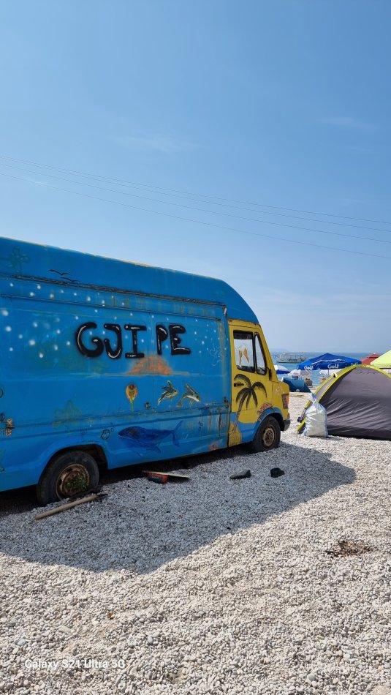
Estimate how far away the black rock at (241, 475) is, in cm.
667.6
